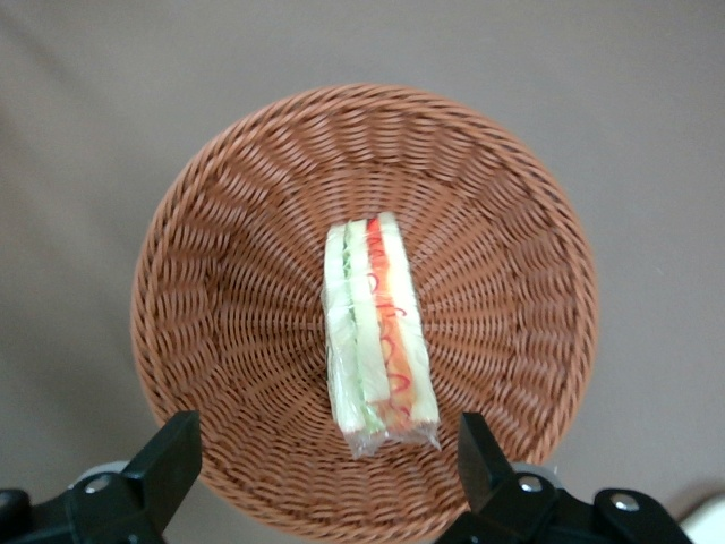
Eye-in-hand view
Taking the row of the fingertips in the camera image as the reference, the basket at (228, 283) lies above it.
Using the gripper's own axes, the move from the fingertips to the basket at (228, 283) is 9 cm left, 2 cm up and 16 cm forward.
